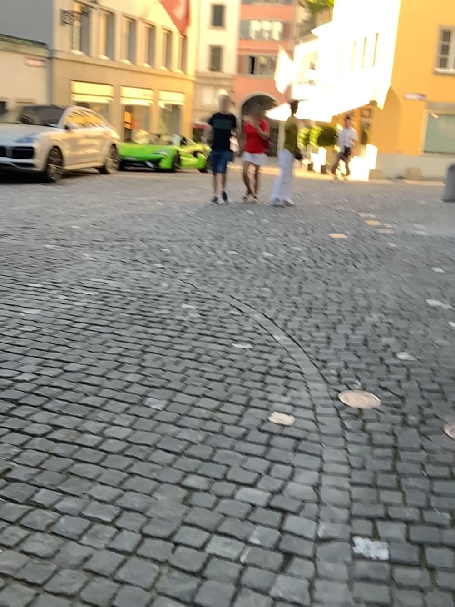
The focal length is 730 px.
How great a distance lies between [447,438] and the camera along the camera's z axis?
2.94 m

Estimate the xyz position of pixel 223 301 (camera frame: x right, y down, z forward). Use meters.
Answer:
(-0.03, -0.01, 4.91)

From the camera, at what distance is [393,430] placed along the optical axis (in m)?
3.01

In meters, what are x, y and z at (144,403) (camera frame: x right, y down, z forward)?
(-0.35, 0.43, 3.13)

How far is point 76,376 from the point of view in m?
3.37

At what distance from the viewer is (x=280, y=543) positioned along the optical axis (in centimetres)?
222

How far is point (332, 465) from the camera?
8.92 feet

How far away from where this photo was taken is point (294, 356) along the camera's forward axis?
3903 millimetres

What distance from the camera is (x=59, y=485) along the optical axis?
2426mm

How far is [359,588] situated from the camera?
80.5 inches

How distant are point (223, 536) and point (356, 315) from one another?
2675mm

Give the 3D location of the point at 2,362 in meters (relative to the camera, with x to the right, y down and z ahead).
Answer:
(-1.06, 0.28, 3.46)

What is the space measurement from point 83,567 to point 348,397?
1621 mm

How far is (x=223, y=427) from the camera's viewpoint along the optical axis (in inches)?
117
